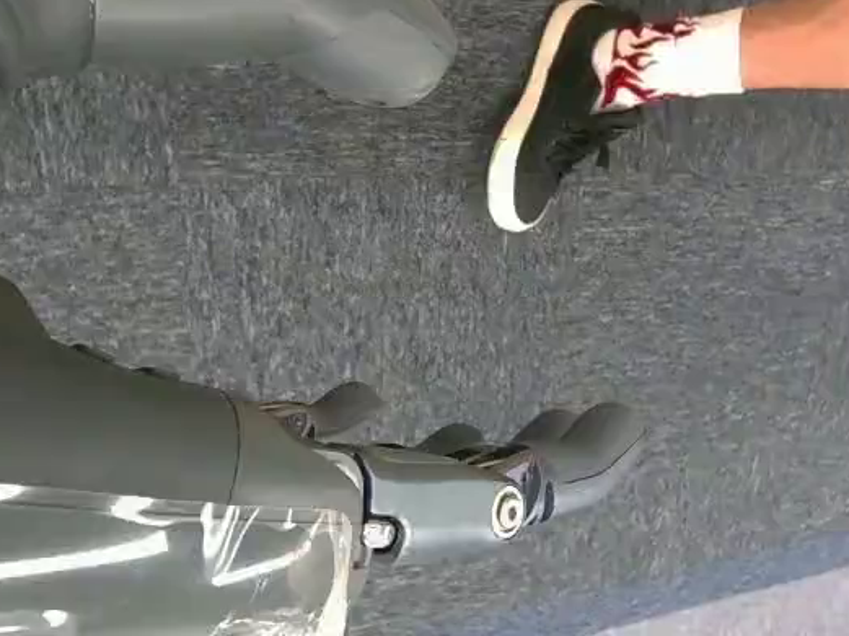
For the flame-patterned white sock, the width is 7 cm.
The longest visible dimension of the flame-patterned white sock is 15 cm.
